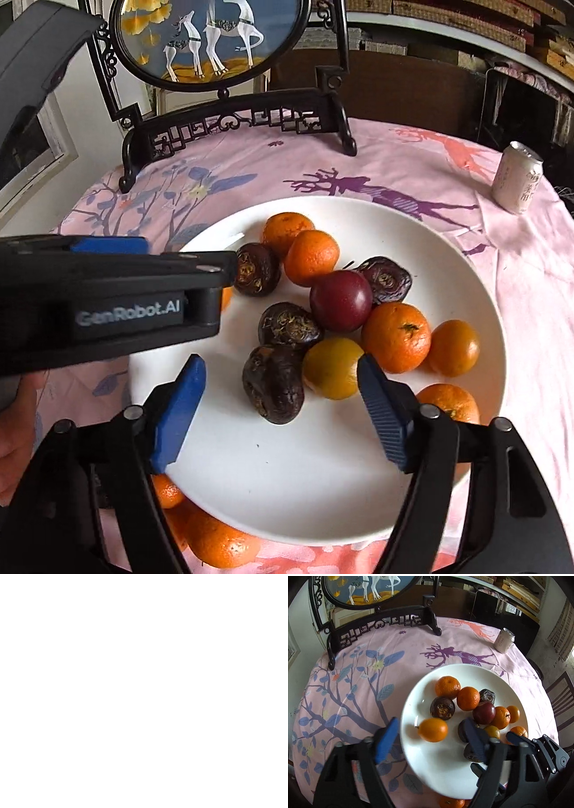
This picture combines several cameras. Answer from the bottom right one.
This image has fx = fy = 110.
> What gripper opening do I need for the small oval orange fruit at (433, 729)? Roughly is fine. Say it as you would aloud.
forty-two millimetres
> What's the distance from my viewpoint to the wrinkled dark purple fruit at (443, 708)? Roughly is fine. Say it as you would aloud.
one hundred sixty-three millimetres
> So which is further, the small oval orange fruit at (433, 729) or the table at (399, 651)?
the table
